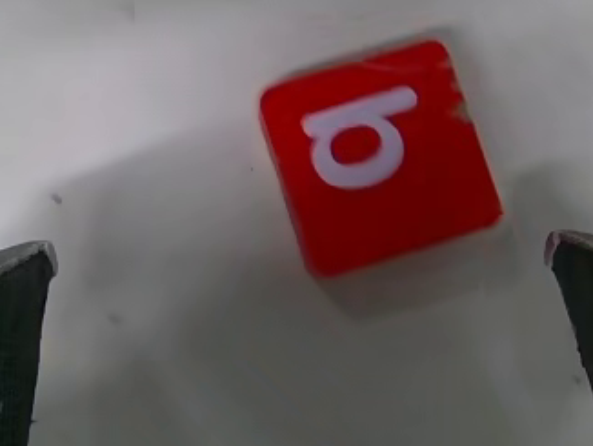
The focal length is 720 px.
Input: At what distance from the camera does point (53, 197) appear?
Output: 0.119 metres.
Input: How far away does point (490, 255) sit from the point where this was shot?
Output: 0.121 metres.
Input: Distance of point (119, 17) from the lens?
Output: 0.122 metres.
